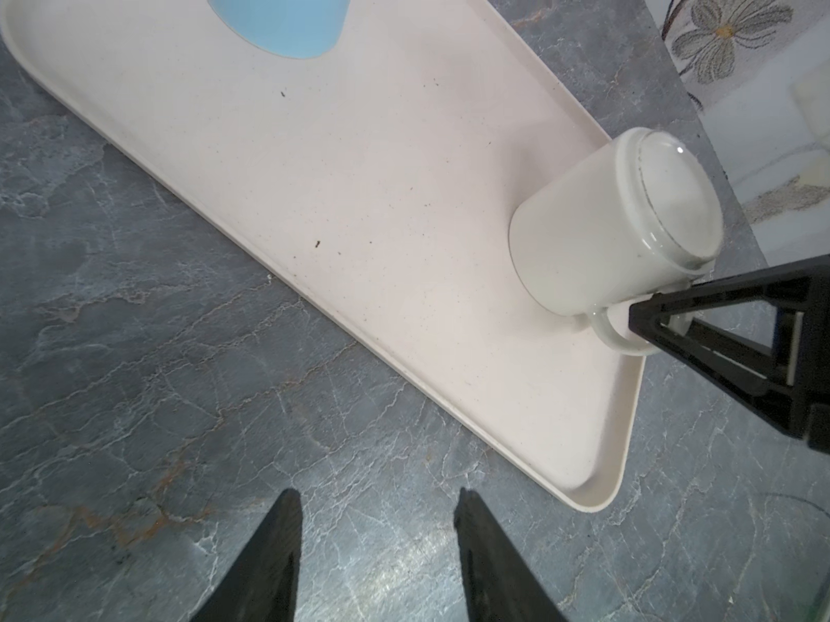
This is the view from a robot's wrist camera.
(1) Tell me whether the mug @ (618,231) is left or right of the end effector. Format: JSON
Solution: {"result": "right"}
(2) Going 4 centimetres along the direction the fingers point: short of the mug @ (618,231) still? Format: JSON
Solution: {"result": true}
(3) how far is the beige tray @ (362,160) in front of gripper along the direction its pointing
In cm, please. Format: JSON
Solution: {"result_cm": 15.5}
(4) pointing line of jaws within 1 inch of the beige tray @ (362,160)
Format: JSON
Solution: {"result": false}
